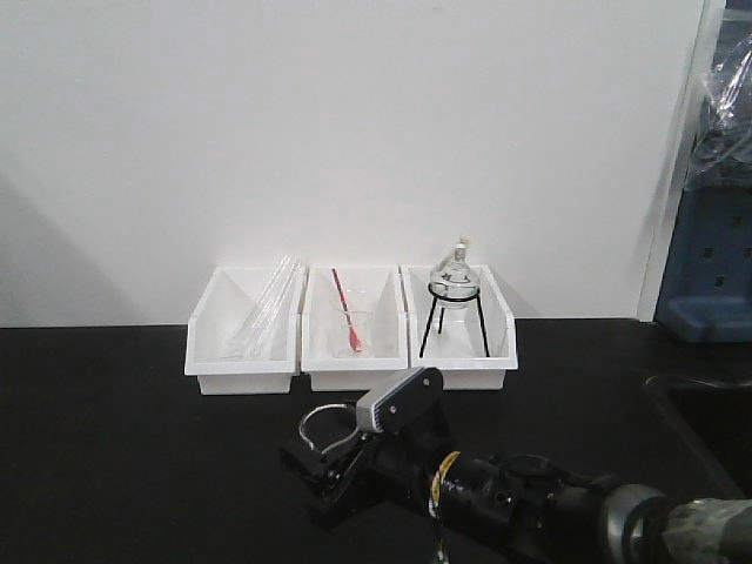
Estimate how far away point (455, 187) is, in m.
0.961
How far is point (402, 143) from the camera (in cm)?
93.3
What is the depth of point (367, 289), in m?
1.017
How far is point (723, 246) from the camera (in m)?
0.989
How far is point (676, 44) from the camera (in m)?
0.879
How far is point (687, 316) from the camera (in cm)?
98.1
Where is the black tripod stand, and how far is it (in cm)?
(478, 293), 96.8 cm
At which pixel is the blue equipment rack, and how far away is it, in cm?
(710, 301), 102.8 cm
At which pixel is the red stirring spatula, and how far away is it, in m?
(356, 344), 0.954 m
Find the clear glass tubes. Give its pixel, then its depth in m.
(260, 342), 0.966 m
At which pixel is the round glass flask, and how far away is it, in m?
(455, 283), 0.915 m
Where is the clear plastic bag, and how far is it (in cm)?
(722, 149), 85.9 cm
